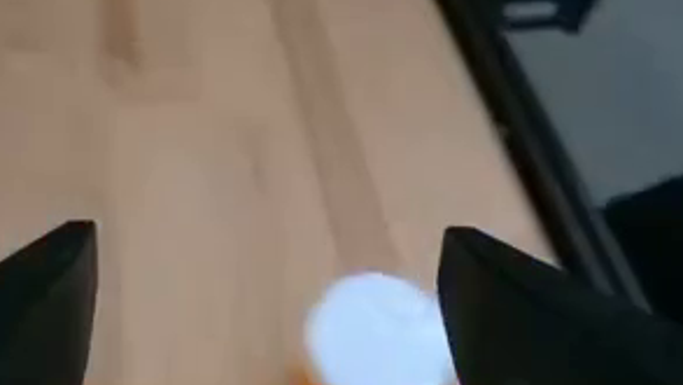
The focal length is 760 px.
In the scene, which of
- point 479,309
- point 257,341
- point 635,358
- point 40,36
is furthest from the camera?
point 40,36

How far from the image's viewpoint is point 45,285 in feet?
0.265

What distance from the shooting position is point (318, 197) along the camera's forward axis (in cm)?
36.5

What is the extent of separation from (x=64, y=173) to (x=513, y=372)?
0.973 feet

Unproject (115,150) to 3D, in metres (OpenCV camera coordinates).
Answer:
(-0.111, -0.020, 0.357)

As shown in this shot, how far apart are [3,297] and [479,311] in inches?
2.21

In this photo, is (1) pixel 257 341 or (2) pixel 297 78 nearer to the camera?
(1) pixel 257 341

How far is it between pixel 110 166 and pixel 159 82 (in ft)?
0.196

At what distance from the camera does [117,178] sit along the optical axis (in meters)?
0.349

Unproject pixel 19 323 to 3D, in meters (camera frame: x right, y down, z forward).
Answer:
(-0.033, 0.013, 0.073)

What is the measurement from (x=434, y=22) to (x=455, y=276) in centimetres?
36.8

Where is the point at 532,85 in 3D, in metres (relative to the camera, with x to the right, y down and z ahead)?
(0.100, -0.059, 0.428)

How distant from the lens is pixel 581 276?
36.2 cm

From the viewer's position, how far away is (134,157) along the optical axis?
1.173ft

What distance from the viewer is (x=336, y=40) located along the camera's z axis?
1.409 ft

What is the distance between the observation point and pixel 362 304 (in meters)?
0.256

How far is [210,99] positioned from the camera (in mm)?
387

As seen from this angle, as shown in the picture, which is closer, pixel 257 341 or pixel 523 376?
pixel 523 376

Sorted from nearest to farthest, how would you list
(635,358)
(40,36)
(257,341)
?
(635,358) → (257,341) → (40,36)

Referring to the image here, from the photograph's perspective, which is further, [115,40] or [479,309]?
[115,40]

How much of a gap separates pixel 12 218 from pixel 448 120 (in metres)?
0.226

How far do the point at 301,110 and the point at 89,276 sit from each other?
300 mm

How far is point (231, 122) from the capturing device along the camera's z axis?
0.382m
